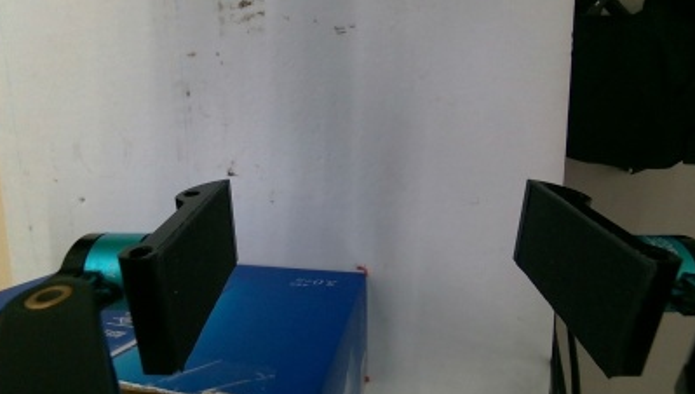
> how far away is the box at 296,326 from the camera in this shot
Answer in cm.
22.3
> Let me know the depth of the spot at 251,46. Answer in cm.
29.8
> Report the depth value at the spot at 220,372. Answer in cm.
17.8
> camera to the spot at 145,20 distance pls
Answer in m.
0.311
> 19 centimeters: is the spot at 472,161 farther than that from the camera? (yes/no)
yes
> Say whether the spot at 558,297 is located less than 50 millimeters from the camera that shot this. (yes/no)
no
